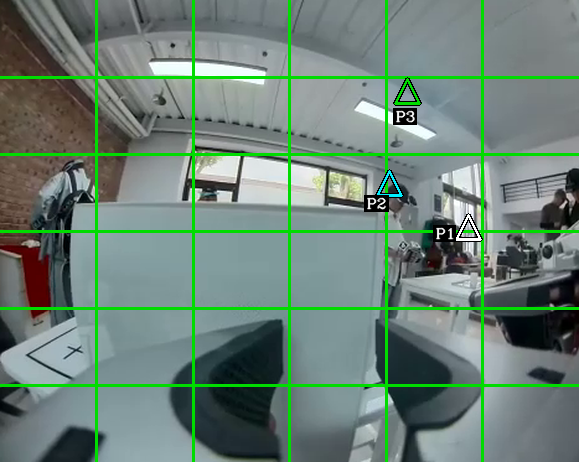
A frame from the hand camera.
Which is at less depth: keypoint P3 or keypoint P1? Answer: Keypoint P3.
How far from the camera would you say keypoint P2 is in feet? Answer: 11.7 feet.
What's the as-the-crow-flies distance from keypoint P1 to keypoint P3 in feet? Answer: 17.3 feet.
